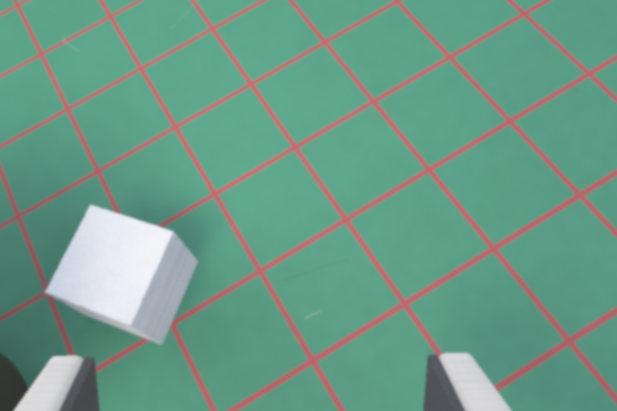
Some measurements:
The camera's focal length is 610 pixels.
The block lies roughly 59 millimeters from the fingertips.
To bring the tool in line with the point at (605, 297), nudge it right.
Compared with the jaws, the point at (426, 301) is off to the right.
